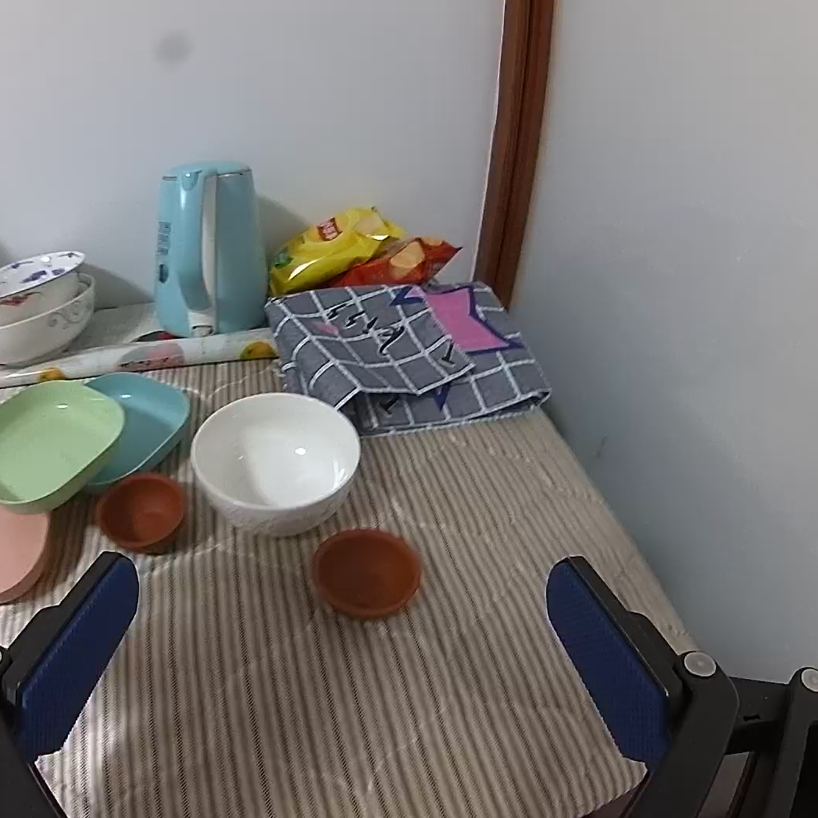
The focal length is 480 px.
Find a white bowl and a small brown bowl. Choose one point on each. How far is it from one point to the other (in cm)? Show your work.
White bowl: at (275, 460), depth ~ 38.7 cm
Small brown bowl: at (366, 573), depth ~ 32.3 cm
Offset in the image plane ~ 10.2 cm
Depth offset = 38.7 - 32.3 = 6.4 cm
Straight-line distance = sqrt(offset in the image plane**2 + depth offset**2) = sqrt(10.2**2 + 6.4**2) = 12.0 cm
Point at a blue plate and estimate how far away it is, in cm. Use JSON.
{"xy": [158, 411], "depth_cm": 44.3}
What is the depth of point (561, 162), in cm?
53.8
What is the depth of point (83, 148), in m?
0.502
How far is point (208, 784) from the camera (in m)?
0.208
